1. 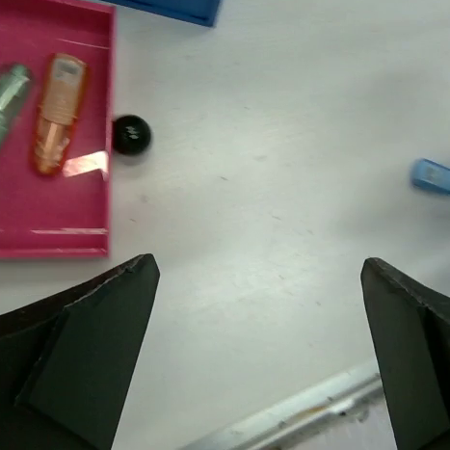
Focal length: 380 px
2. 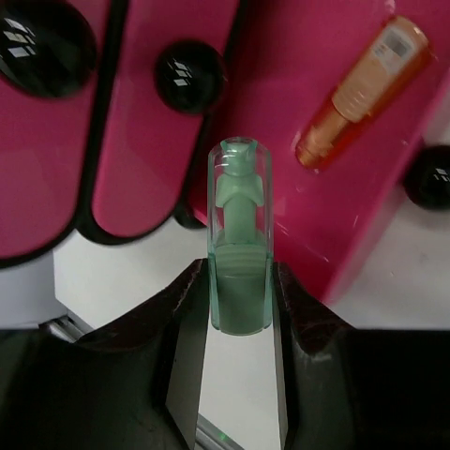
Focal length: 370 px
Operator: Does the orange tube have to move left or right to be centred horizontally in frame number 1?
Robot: Right
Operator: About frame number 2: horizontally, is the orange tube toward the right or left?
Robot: Right
